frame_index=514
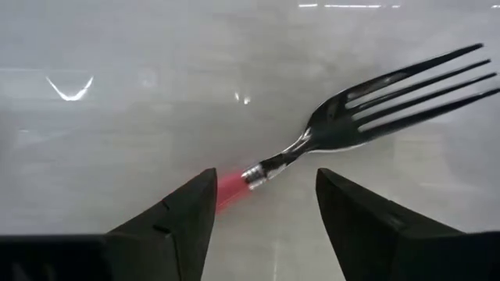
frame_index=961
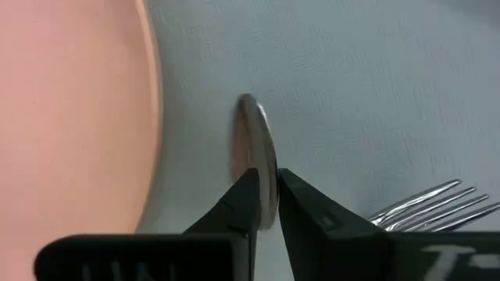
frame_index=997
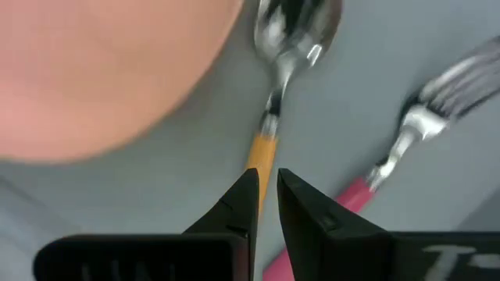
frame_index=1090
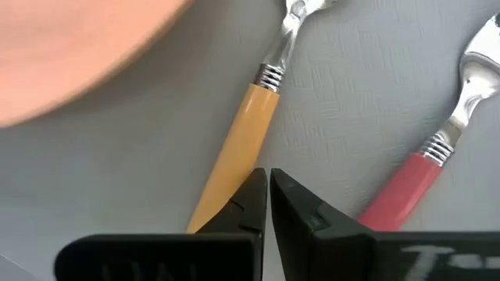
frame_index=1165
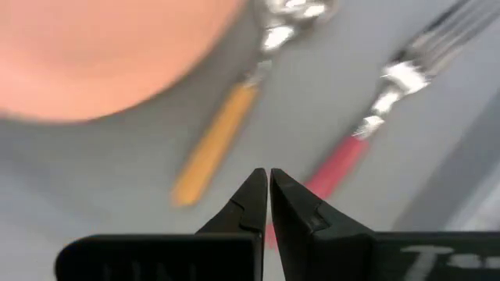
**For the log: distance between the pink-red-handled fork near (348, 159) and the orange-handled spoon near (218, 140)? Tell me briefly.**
Looks like 9.1 cm.

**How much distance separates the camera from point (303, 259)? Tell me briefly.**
6.2 cm or so.

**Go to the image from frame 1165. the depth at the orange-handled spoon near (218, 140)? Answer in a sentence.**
That's 17.9 cm.

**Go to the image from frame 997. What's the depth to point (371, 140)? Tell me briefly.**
Around 14.9 cm.

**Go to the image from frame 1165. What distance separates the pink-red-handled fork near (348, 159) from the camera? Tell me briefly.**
Depth: 17.7 cm.

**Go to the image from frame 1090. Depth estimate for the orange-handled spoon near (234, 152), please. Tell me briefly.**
Roughly 10.9 cm.

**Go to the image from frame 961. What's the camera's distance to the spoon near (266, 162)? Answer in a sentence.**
It's roughly 12.0 cm from the lens.

